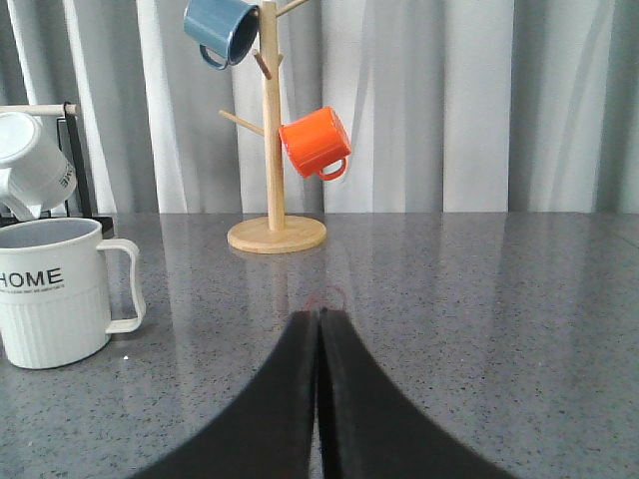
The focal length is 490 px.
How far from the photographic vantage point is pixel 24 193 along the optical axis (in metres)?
0.571

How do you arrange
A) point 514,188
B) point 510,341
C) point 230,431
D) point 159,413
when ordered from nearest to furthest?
point 230,431 → point 159,413 → point 510,341 → point 514,188

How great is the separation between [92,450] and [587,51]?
0.715 meters

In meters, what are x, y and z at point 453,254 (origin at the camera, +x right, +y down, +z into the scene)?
(0.163, 0.032, 0.584)

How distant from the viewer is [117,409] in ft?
1.073

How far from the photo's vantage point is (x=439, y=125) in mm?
743

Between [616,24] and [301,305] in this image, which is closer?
[301,305]

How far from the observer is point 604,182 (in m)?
0.745

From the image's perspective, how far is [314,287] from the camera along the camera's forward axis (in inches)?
19.80

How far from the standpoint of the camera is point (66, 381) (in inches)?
14.09

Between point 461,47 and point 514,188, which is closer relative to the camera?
point 461,47

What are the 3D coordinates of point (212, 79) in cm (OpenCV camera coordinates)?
(-16.0, -22.9, 76.1)

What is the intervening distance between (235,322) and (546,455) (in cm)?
25.8

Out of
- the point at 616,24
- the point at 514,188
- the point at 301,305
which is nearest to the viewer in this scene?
the point at 301,305

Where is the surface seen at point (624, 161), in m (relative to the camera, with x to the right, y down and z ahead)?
(0.455, -0.099, 0.732)

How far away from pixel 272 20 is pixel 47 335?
16.36 inches

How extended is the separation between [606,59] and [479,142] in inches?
7.49

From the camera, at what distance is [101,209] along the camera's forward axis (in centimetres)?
82.0

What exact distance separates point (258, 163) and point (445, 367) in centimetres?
49.8

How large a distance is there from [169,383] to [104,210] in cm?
54.5

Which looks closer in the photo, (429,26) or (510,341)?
(510,341)

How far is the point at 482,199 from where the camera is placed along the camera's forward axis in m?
0.746

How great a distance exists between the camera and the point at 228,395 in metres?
0.338
